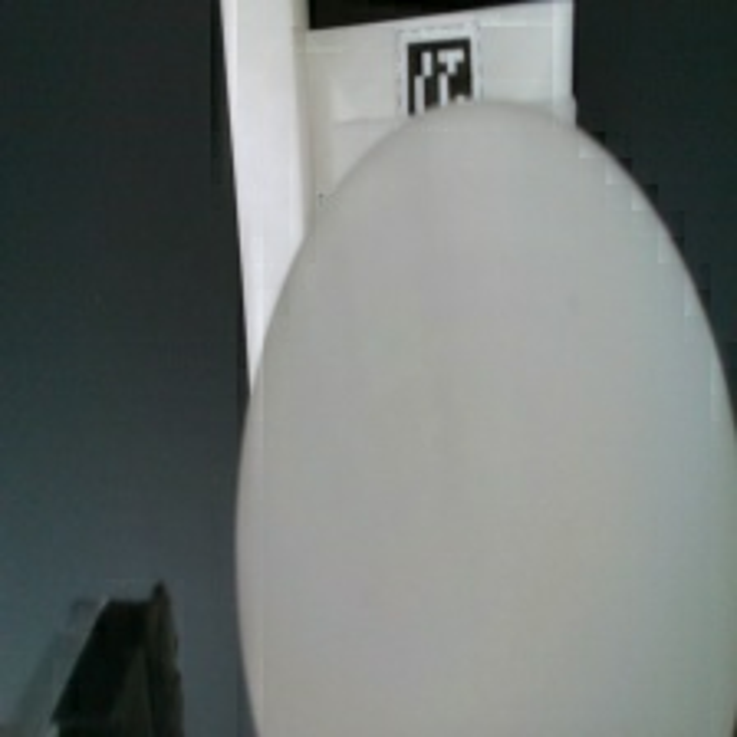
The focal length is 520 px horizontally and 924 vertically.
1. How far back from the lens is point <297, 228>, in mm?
159 mm from the camera.
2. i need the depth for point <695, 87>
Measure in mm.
Close to 176 mm.
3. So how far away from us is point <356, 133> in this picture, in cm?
It's roughly 17.7 cm from the lens.
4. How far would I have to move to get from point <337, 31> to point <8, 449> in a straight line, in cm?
It comes to 16.4 cm.
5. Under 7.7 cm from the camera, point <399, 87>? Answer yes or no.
no
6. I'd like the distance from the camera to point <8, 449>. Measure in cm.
I'd estimate 21.3 cm.
